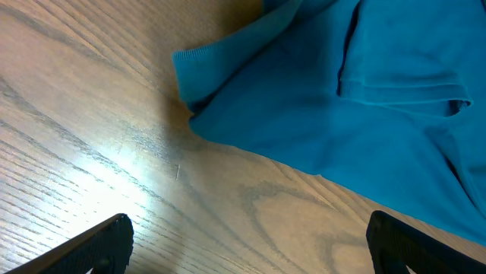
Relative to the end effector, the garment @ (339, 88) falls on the right.
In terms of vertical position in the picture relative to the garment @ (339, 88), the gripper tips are further down.
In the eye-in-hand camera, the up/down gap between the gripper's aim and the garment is 7 millimeters up.
